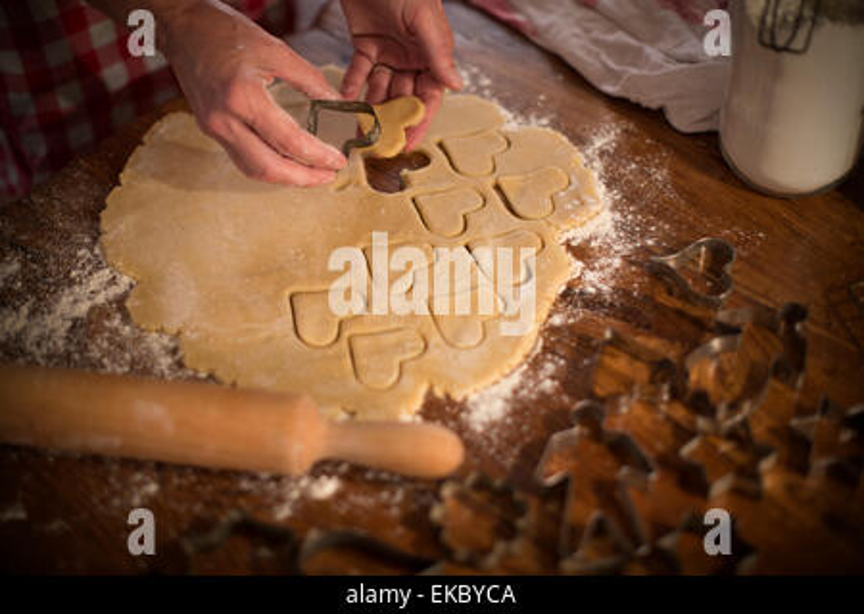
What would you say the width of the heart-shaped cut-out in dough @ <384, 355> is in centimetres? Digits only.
4.8
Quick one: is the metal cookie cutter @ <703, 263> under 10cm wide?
yes
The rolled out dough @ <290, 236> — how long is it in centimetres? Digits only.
33.7
